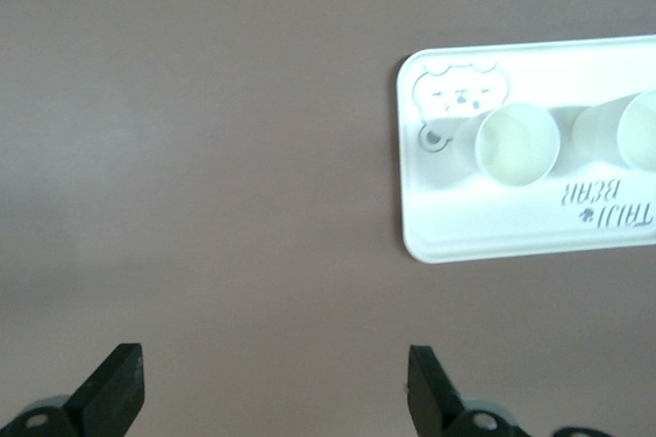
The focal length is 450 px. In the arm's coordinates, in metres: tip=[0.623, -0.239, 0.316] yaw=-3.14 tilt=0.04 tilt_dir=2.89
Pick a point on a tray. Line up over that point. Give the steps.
Tray: at (427, 229)
Spot straight below the gripper: (281, 228)
Gap right in the image ≈ 0.156 m
Gap up in the image ≈ -0.004 m
Image right, in the arm's axes = (cos(yaw), sin(yaw)) = (cos(-3.14), sin(-3.14)) = (-1.000, -0.002)
Image up, in the arm's axes = (-sin(yaw), cos(yaw)) = (0.002, -1.000)
Move = gap right × image right + gap up × image up = 0.156 × (-1.000, -0.002) + (-0.004) × (0.002, -1.000) = (-0.156, 0.004) m
Goal = tip + move = (0.623, -0.239) + (-0.156, 0.004) = (0.467, -0.235) m
Length of the move = √((-0.156)² + 0.004²) = 0.156 m
Already lined up (within 0.02 m)? 0.156 ≥ 0.02, so no
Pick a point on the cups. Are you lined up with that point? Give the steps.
Cups: at (519, 144)
Spot straight below the gripper: (281, 228)
Gap right in the image ≈ 0.249 m
Gap up in the image ≈ 0.085 m
Image right, in the arm's axes = (cos(yaw), sin(yaw)) = (cos(-3.14), sin(-3.14)) = (-1.000, -0.002)
Image up, in the arm's axes = (-sin(yaw), cos(yaw)) = (0.002, -1.000)
Move = gap right × image right + gap up × image up = 0.249 × (-1.000, -0.002) + 0.085 × (0.002, -1.000) = (-0.249, -0.085) m
Goal = tip + move = (0.623, -0.239) + (-0.249, -0.085) = (0.374, -0.324) m
Length of the move = √((-0.249)² + (-0.085)²) = 0.263 m
Lined up (within 0.02 m)? 0.263 ≥ 0.02, so no
